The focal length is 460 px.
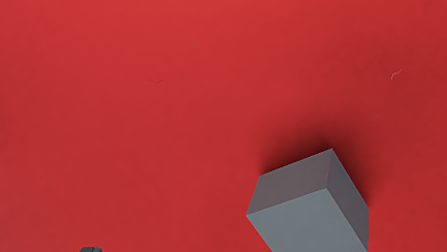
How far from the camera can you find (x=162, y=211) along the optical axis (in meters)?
0.257

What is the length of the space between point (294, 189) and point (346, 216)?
0.024 meters

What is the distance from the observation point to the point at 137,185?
0.826 ft

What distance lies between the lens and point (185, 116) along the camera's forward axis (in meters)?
0.220

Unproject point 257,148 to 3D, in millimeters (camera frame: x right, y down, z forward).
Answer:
(16, 11, 218)

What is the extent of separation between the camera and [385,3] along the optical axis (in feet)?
0.554

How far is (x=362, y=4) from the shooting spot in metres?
0.171

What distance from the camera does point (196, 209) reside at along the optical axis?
0.249m

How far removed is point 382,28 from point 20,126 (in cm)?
18.9

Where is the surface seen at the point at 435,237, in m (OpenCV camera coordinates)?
(0.101, 0.054, 0.216)

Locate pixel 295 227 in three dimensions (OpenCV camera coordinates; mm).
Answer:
(31, 44, 198)

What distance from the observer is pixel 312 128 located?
0.204 metres

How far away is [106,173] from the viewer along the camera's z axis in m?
0.253

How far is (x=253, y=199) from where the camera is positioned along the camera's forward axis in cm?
21.0
